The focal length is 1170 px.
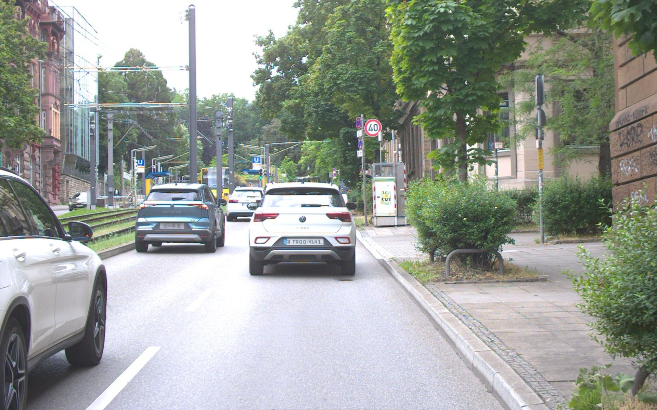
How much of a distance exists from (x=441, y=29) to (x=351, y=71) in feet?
76.7

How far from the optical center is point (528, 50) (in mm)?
17504

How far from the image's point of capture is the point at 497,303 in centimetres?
1323

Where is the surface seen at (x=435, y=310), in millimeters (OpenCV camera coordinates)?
(1241, 1246, 13380)

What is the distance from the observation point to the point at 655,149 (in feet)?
57.3

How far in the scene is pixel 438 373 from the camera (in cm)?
946

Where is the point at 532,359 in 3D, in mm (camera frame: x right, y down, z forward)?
(1627, 1244, 9245)

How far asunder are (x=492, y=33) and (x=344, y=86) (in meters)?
23.5

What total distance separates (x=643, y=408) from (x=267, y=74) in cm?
5551

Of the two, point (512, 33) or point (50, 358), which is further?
point (512, 33)

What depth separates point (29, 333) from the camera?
280 inches

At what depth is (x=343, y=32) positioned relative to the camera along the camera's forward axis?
39.8 meters

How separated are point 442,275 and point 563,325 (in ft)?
17.8

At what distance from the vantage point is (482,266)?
16.0m

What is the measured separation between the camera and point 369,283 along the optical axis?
711 inches

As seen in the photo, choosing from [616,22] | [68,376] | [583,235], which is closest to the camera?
[616,22]

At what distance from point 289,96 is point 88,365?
52.0 m

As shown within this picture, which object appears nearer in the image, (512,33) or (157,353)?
(157,353)

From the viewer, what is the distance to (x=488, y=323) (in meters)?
11.5

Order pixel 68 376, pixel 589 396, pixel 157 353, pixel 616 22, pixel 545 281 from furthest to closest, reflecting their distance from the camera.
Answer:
pixel 545 281 > pixel 157 353 > pixel 68 376 > pixel 589 396 > pixel 616 22

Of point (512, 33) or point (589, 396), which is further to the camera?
point (512, 33)

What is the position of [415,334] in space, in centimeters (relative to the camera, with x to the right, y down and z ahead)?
(90, 134, 1177)

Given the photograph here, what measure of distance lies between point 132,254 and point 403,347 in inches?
589
